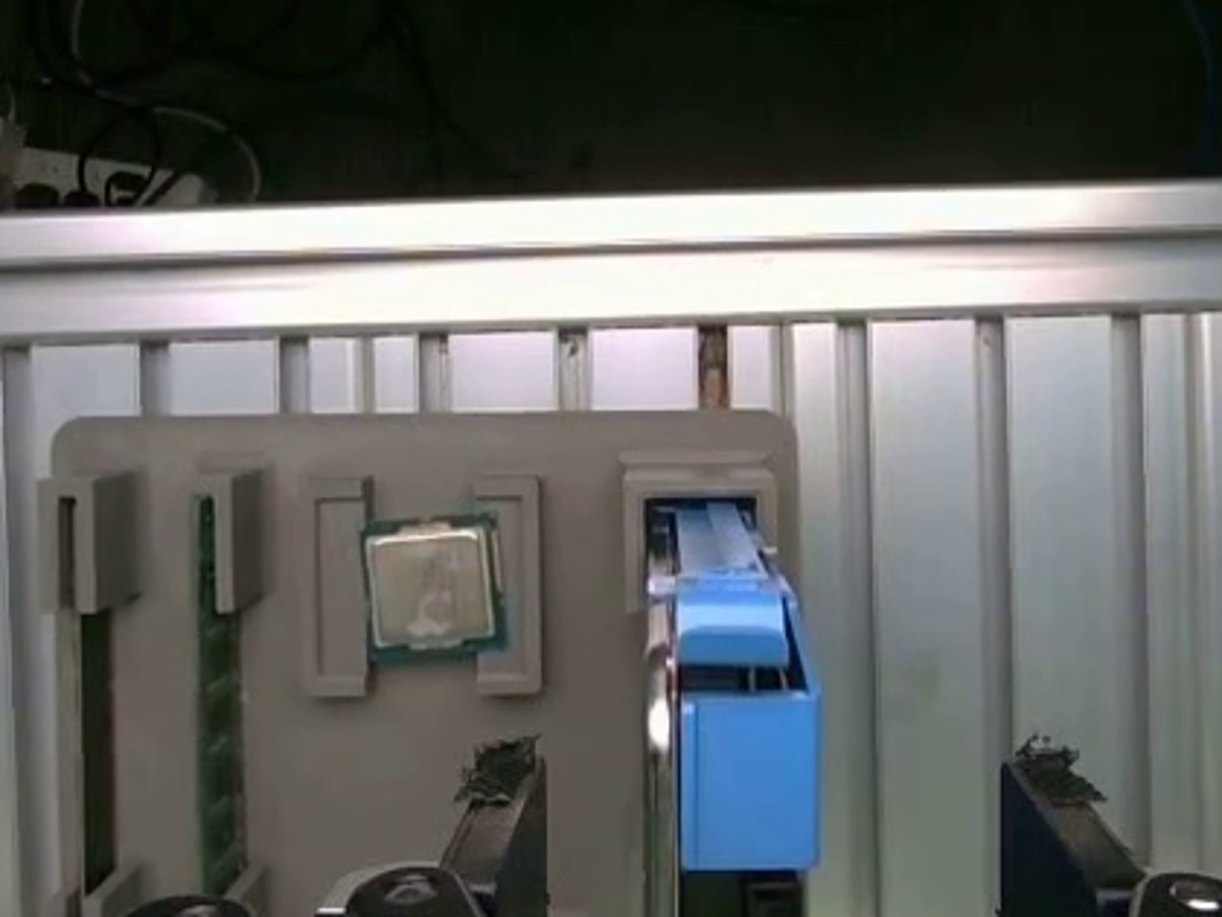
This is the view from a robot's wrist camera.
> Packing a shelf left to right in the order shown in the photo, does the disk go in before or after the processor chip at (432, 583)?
after
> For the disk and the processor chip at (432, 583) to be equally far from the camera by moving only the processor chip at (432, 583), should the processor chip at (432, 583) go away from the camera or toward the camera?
toward the camera
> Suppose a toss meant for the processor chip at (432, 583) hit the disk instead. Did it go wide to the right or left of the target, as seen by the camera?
right
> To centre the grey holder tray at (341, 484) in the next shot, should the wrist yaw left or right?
left
